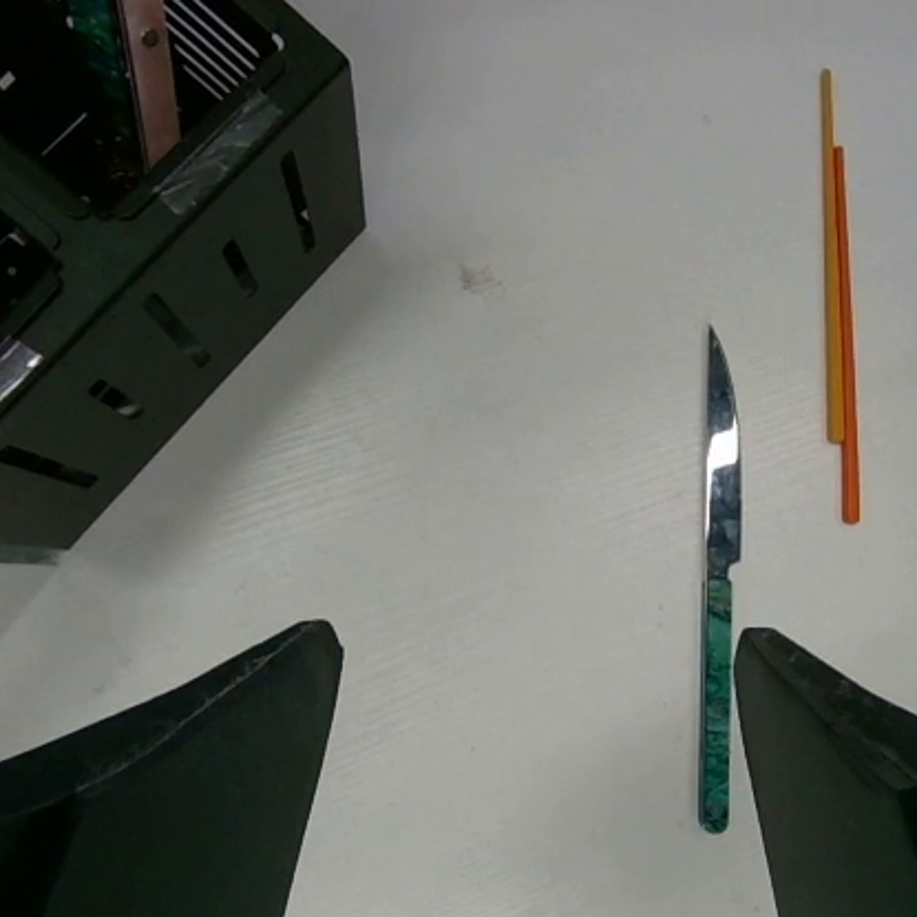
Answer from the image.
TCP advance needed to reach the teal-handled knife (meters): 0.150
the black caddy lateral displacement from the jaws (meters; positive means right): -0.122
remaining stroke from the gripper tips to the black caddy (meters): 0.130
